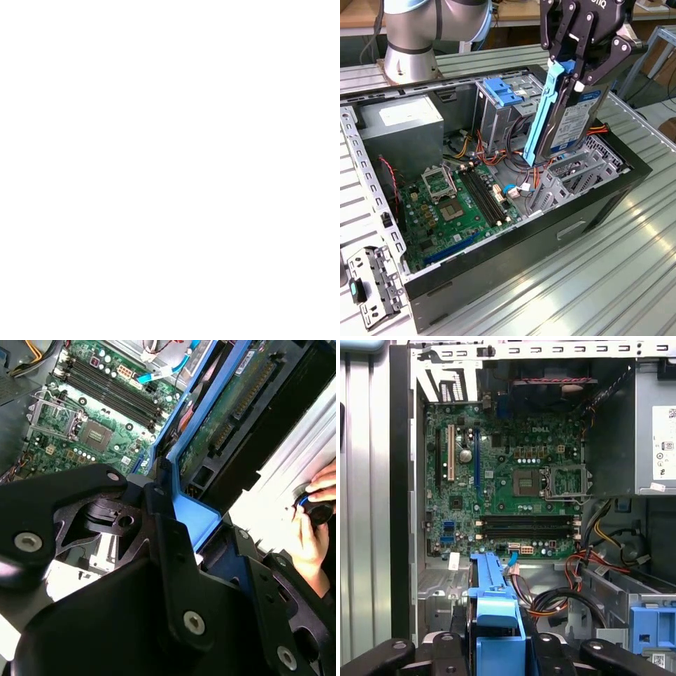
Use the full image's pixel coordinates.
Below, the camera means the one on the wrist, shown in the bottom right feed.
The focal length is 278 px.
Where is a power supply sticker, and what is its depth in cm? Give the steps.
Location: (671, 441)
Endpoints: (673, 406), (673, 479)
Span in pixels = 479 - 406 = 73 px
Actual span: about 7.8 cm
Depth = focal length * actual span / span in pixels = 278 * 7.8 / 73 = 29.7 cm
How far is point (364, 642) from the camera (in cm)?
47.1
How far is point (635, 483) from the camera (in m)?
0.29
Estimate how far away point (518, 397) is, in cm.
33.7
